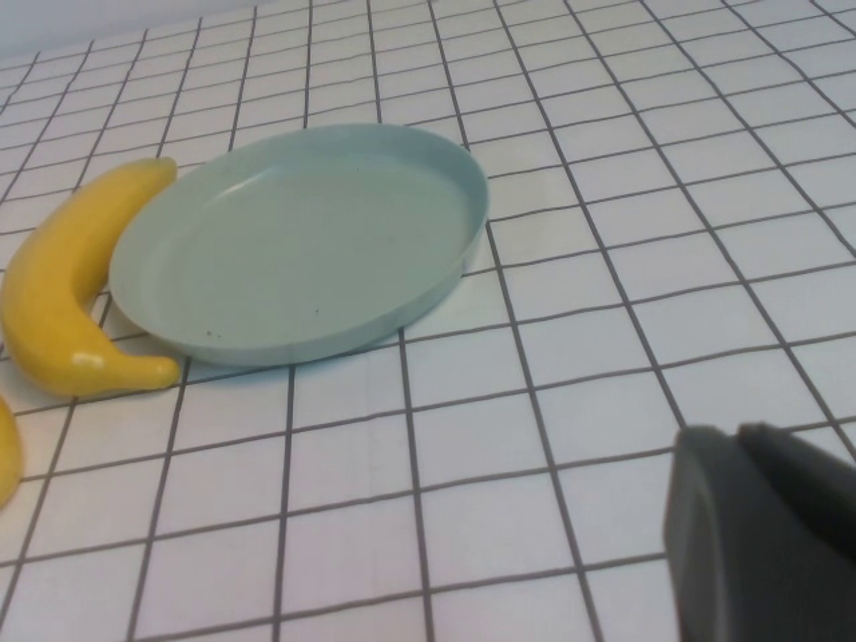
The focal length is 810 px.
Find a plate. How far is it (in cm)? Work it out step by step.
Position in the image: (316, 240)
Endpoints: (113, 294), (488, 200)
Size in pixels = √((488 - 113)² + (294 - 200)²) = 387 px
Real size ≈ 18.6 cm
Distance = focal length · real size / size in pixels = 810 · 18.6 / 387 = 38.9 cm
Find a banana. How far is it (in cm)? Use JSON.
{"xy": [58, 270], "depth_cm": 38.7}
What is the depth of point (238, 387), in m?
0.349
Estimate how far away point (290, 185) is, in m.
0.469
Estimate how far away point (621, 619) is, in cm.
24.4
